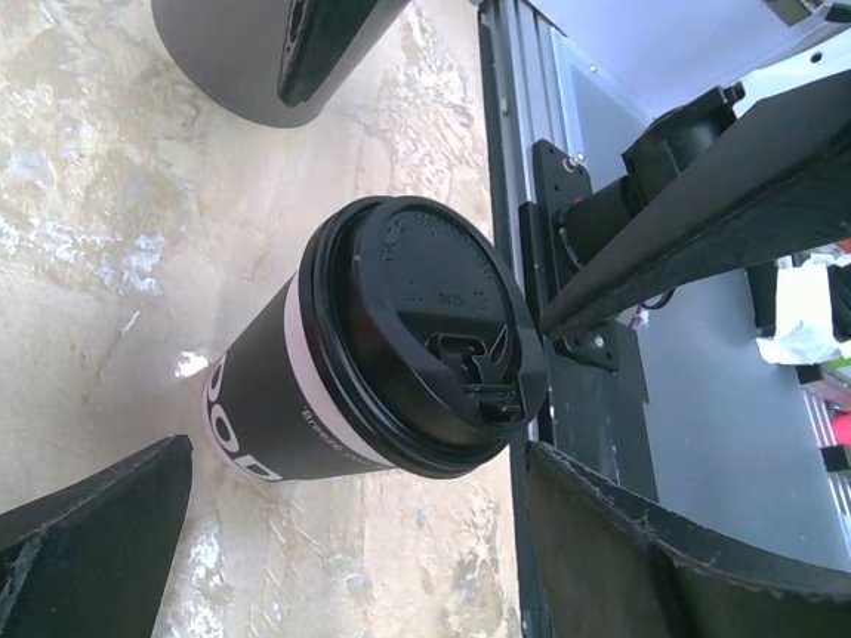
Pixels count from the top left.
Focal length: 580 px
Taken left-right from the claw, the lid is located 0.024 metres right.
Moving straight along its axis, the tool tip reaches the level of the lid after 0.029 metres.
